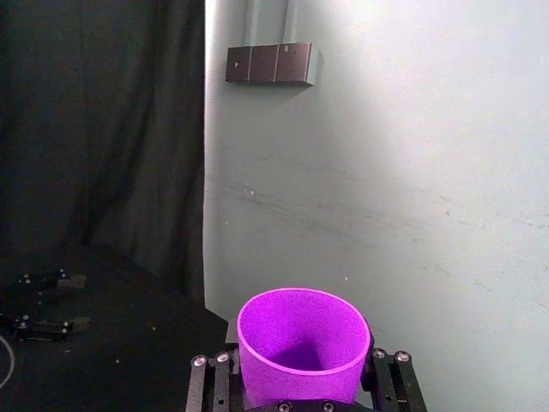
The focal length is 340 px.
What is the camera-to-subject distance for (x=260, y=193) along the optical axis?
936 millimetres

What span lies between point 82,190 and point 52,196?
0.225 feet

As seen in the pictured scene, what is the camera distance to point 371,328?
776 mm

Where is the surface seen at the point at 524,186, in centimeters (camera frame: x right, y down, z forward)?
(43.1, -3.4, 57.5)

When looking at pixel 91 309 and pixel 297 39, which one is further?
pixel 297 39

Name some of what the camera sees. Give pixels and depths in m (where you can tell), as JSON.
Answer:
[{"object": "cup", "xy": [302, 342]}, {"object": "dark curtain", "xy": [95, 129], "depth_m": 0.836}]

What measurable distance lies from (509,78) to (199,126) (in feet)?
2.350

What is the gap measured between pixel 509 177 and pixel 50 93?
954 millimetres

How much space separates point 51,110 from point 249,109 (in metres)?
0.474

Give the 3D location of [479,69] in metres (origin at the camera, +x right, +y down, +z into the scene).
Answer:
(0.368, -0.246, 0.599)

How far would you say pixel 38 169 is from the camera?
30.50 inches

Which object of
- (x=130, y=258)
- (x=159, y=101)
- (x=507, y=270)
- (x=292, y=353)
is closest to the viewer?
(x=292, y=353)

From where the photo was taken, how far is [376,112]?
2.367ft

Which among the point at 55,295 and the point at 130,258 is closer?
the point at 55,295

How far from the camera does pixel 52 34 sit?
72.8cm

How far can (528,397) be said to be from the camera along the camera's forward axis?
1.985ft

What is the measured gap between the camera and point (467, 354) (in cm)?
65.7

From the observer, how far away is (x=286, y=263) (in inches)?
35.64
